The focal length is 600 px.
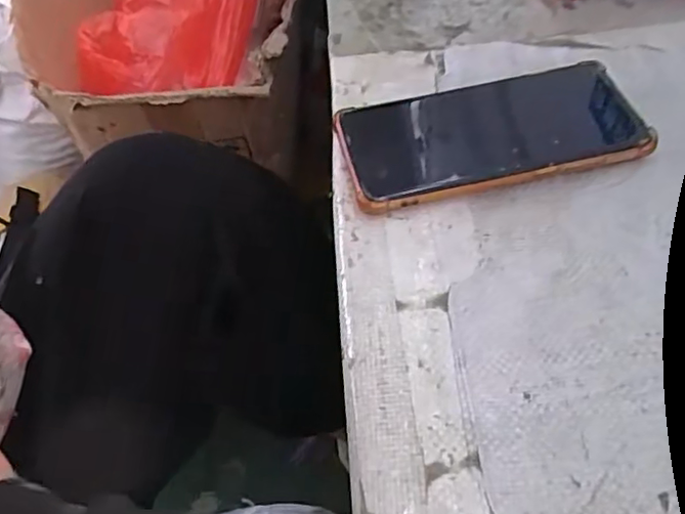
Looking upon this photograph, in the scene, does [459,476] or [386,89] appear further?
[386,89]

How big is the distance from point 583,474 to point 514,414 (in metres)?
0.03

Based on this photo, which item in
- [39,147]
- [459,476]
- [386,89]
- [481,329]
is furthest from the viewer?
[39,147]

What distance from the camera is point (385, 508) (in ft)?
0.77

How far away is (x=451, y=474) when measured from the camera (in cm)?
23.8

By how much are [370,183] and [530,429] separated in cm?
14.5

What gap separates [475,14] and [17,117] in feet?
1.98

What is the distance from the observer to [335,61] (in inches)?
15.68

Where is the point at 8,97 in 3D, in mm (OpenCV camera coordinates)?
(-419, -200, 756)

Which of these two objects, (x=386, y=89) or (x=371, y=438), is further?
(x=386, y=89)

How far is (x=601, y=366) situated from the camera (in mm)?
266

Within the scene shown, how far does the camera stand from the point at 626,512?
0.23 metres

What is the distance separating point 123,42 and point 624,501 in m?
0.56

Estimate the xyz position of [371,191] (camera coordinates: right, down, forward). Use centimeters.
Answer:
(1.5, -3.4, 31.6)

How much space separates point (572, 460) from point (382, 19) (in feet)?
1.03

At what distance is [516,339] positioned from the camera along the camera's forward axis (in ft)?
0.90

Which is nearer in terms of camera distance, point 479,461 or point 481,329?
point 479,461

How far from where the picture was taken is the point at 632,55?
378 millimetres

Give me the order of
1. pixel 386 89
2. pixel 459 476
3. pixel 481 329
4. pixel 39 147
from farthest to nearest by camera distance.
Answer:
pixel 39 147 > pixel 386 89 > pixel 481 329 > pixel 459 476

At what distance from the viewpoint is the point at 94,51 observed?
570 millimetres

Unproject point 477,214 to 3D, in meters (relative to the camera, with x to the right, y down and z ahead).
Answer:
(0.071, -0.022, 0.316)

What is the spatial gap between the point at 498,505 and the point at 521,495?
11 millimetres

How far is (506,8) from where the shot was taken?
16.50 inches
